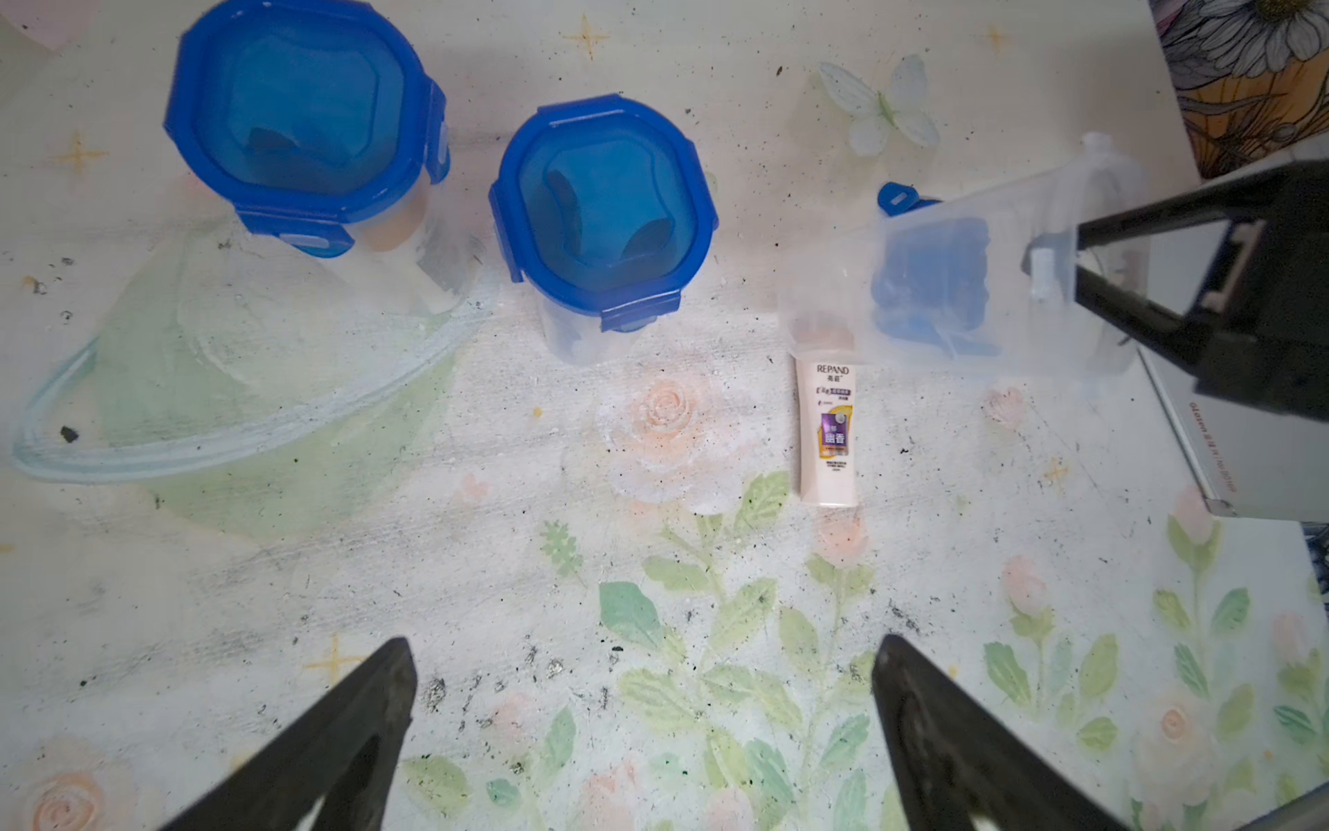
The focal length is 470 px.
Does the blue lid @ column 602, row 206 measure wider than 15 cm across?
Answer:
No
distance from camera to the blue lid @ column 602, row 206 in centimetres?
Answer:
18.4 cm
